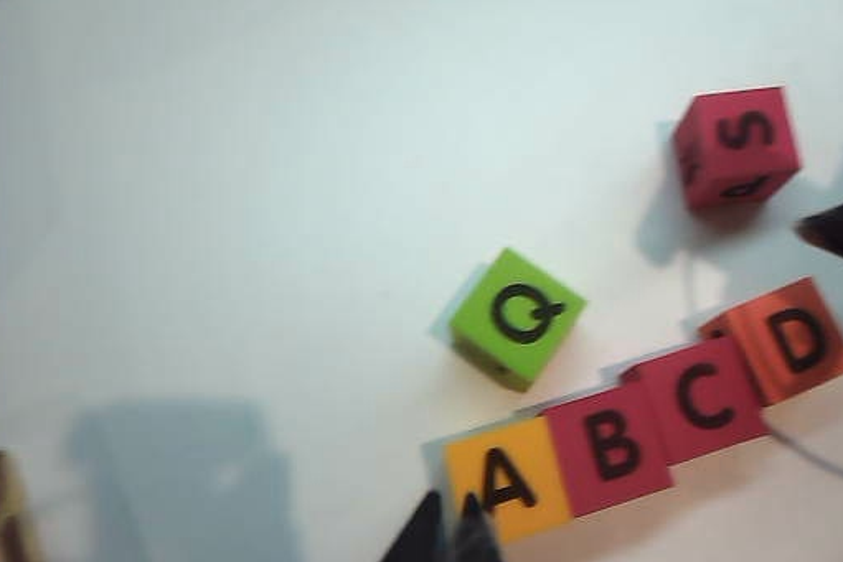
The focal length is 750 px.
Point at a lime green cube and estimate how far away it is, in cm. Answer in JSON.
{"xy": [517, 317], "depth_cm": 37.2}
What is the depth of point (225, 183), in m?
0.437
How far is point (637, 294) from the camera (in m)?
0.429
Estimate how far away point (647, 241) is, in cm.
43.9
